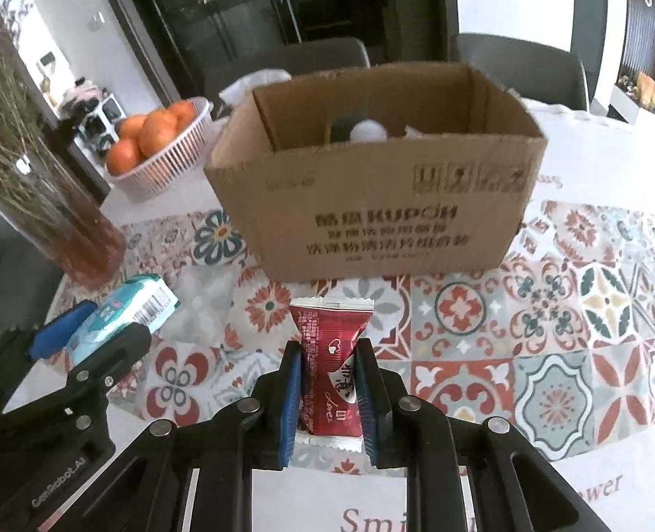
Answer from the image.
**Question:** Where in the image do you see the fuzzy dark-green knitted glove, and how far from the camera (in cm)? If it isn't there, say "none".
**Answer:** none

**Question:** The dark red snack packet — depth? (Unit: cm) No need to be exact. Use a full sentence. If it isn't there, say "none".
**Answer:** From the lens, the dark red snack packet is about 11cm away.

